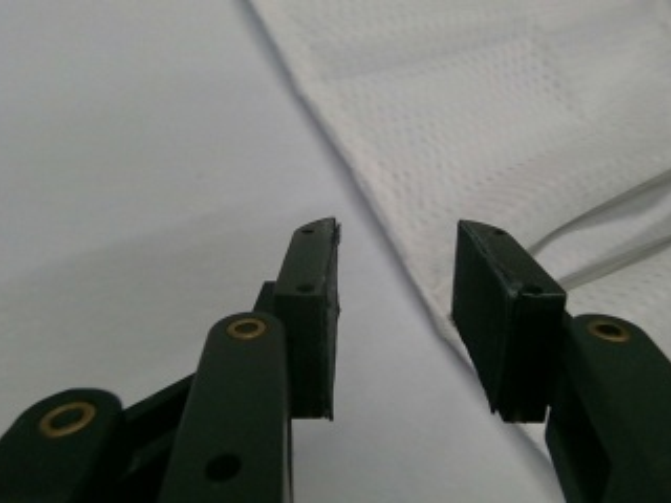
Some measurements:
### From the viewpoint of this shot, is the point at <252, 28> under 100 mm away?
Nope

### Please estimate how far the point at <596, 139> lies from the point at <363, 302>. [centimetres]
16 cm

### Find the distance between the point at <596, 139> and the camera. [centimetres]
22 cm

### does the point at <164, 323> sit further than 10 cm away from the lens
Yep

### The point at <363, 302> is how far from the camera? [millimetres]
157 mm

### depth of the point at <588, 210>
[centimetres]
20 cm

